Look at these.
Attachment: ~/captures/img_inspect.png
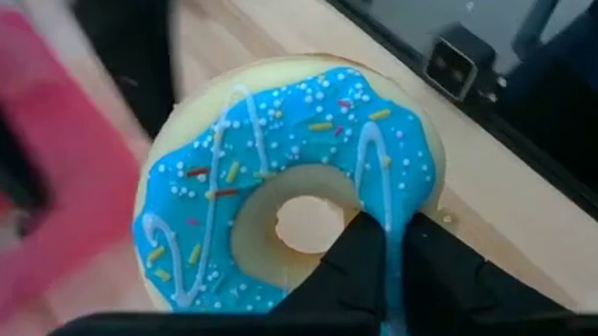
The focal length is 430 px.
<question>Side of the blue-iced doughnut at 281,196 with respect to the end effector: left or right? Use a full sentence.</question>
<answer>The blue-iced doughnut at 281,196 is positioned to the gripper's left.</answer>
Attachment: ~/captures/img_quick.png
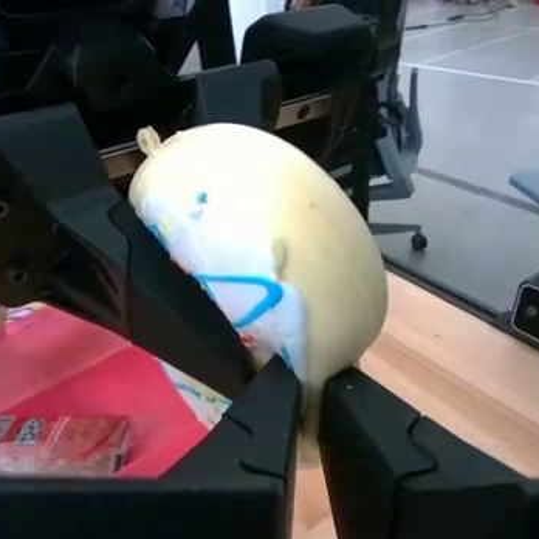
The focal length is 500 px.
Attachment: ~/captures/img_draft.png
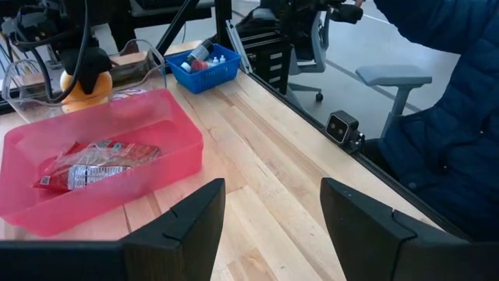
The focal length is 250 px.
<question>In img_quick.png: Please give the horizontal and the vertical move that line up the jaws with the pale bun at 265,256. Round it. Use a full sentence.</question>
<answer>The gripper is lined up with the pale bun at 265,256 once it moves 1 cm left and 3 cm up.</answer>
